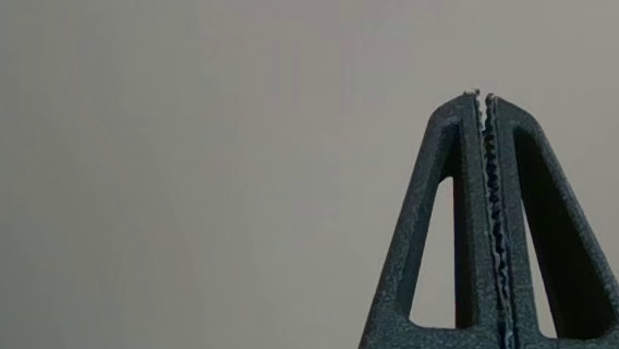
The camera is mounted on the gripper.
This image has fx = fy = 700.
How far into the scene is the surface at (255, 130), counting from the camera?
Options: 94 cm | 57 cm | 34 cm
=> 57 cm
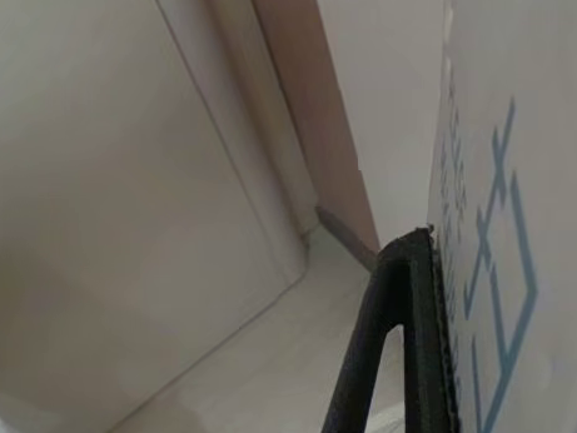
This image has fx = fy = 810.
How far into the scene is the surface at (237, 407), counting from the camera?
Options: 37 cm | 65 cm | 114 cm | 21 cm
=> 114 cm
